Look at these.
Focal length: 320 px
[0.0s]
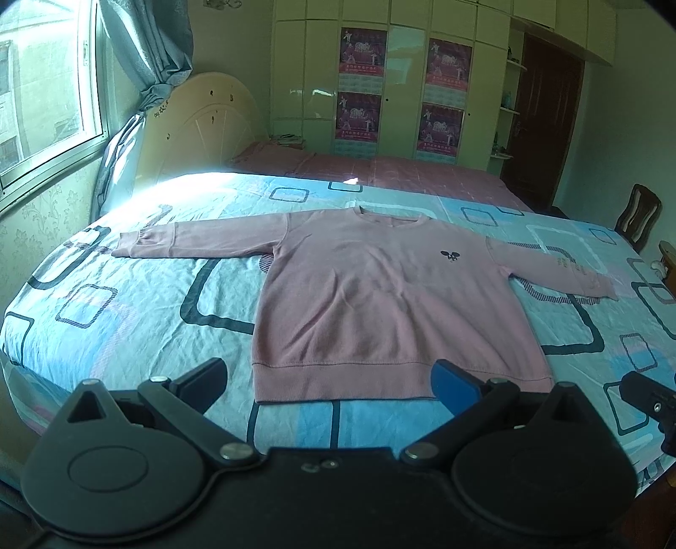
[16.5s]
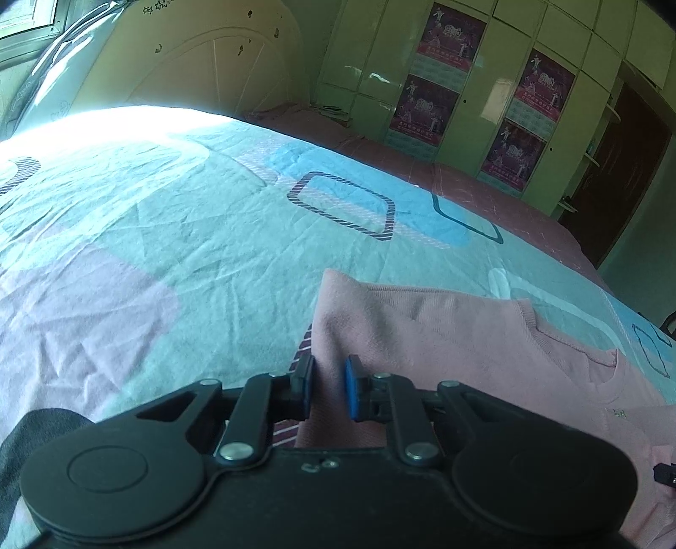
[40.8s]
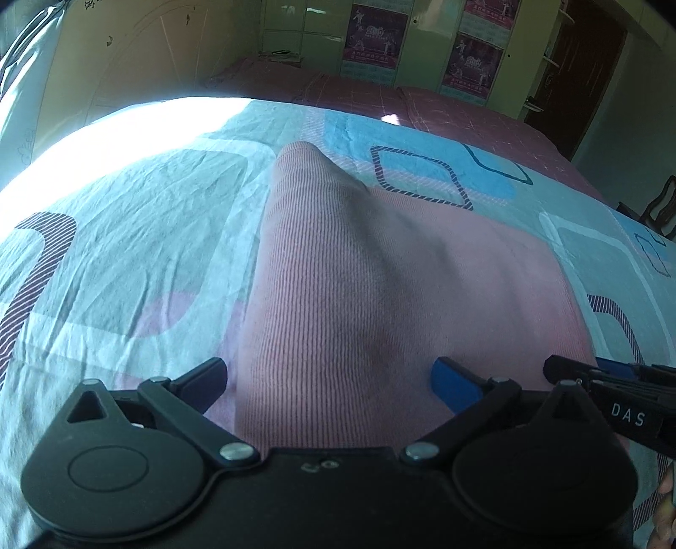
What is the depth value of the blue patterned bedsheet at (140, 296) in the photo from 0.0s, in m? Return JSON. {"value_m": 0.48}
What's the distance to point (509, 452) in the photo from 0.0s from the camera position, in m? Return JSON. {"value_m": 0.05}
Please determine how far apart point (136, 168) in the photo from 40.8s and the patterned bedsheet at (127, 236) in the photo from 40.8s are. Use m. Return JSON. {"value_m": 0.11}
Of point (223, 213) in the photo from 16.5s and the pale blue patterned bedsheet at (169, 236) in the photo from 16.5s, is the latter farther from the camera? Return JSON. {"value": false}
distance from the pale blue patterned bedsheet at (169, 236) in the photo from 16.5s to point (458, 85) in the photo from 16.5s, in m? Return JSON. {"value_m": 2.27}
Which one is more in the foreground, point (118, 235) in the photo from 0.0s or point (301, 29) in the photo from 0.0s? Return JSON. {"value": "point (118, 235) in the photo from 0.0s"}
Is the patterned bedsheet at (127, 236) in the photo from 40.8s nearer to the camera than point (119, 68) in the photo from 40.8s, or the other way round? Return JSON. {"value": "patterned bedsheet at (127, 236) in the photo from 40.8s"}
